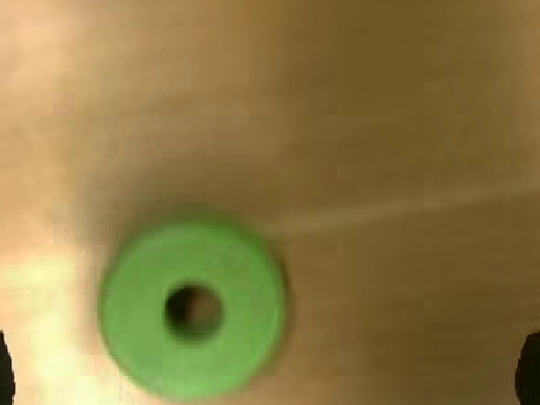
The spot at pixel 77,132 is at a depth of 153mm.
Seen from the camera, the spot at pixel 247,308 lies at a depth of 144mm.
Seen from the camera, the spot at pixel 387,78 lies at a depth of 163mm.
Taking depth into account, the spot at pixel 81,225 and the spot at pixel 341,396 are 95mm apart.
The spot at pixel 341,396 sits 169mm from the camera.
Relative to the camera, the spot at pixel 81,225 sits at a depth of 155mm.
The spot at pixel 355,171 appears at a camera distance of 164mm.
The spot at pixel 355,171 lies at a distance from the spot at pixel 165,109 of about 60mm.
